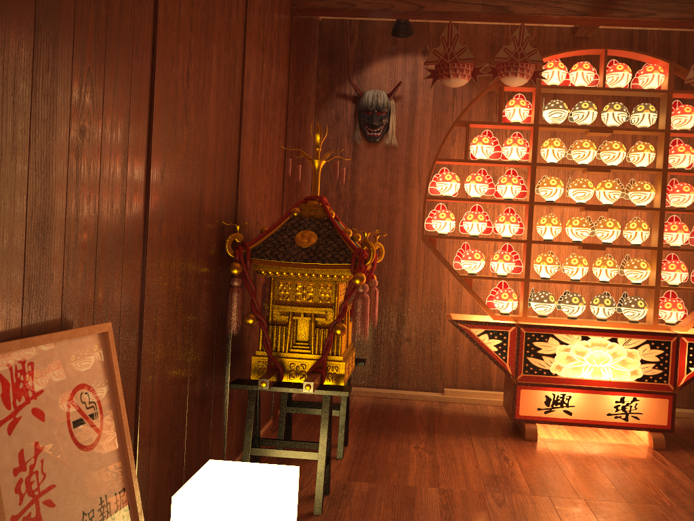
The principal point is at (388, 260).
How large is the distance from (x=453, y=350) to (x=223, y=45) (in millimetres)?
2545

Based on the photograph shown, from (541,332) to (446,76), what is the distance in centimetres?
147

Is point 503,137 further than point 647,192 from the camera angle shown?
Yes

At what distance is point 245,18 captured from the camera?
8.11ft

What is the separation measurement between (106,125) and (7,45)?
36 centimetres

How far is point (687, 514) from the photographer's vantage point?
2.39 metres

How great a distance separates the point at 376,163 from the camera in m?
4.08

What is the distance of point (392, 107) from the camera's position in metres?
4.03

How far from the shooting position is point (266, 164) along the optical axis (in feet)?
9.58

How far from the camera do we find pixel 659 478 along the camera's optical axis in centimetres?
277

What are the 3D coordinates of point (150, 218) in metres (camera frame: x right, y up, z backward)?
(-0.68, 0.12, -1.69)

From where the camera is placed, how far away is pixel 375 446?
301 centimetres

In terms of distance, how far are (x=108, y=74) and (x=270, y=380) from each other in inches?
47.9

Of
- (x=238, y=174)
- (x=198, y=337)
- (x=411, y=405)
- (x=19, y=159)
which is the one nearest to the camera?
(x=19, y=159)

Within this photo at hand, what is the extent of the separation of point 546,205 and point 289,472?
226cm

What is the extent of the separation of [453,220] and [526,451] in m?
1.31

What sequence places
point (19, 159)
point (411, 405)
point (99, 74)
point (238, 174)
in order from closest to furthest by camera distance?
point (19, 159), point (99, 74), point (238, 174), point (411, 405)

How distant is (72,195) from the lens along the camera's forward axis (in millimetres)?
1331

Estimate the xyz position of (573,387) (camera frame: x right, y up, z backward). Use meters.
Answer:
(1.01, -0.70, -3.29)

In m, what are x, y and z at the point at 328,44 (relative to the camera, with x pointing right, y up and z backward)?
(-0.41, 1.47, -4.08)

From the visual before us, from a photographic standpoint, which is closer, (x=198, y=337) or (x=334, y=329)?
(x=198, y=337)

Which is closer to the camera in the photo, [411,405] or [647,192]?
[647,192]

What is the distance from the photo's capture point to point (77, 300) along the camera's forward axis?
137 cm
